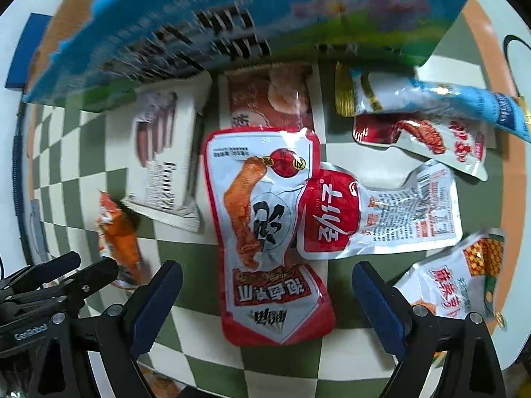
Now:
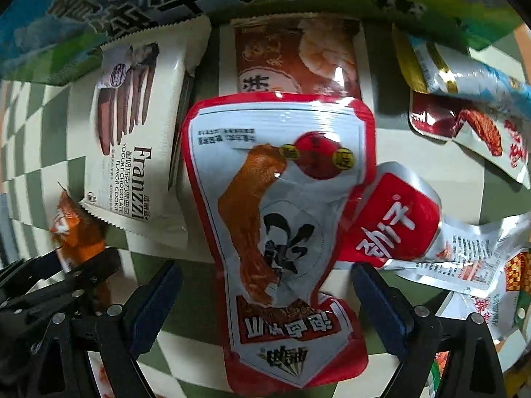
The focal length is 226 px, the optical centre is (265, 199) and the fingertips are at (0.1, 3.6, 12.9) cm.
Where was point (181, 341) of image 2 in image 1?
[191, 315]
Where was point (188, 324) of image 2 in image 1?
[195, 294]
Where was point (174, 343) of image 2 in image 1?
[185, 316]
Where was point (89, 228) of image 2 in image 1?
[125, 221]
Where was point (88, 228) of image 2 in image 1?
[125, 221]
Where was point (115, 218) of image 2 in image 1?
[148, 211]
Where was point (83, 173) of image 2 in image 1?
[124, 179]
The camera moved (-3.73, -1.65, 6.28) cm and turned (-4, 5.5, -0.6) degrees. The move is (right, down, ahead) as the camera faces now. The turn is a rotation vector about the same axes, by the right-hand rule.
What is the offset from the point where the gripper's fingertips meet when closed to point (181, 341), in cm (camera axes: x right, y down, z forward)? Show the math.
Same point in image 1: (191, 315)
Lens distortion: too large to triangulate
Depth ≈ 11.7 cm
Right of the camera ≈ -5.4 cm
Down from the camera ≈ 9.1 cm
Offset = (right, down, depth) - fingertips = (-5.4, 9.1, 11.7) - (0.1, 3.6, 12.9) = (-5.5, 5.5, -1.2) cm
Between the fingers? no
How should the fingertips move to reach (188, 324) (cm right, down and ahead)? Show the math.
Same point in image 1: (195, 294)
Lens distortion: too large to triangulate
Depth ≈ 11.3 cm
Right of the camera ≈ -4.6 cm
Down from the camera ≈ 7.4 cm
Offset = (right, down, depth) - fingertips = (-4.6, 7.4, 11.3) - (0.1, 3.6, 12.9) = (-4.7, 3.8, -1.6) cm
Between the fingers? no
